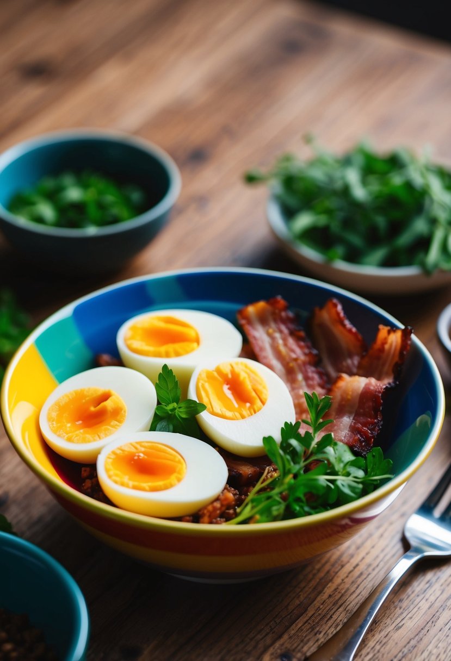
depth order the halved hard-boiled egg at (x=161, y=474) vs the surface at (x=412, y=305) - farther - The surface at (x=412, y=305).
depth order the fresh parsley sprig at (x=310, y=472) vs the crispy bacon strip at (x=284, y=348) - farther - The crispy bacon strip.
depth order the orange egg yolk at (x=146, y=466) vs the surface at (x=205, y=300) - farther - The surface at (x=205, y=300).
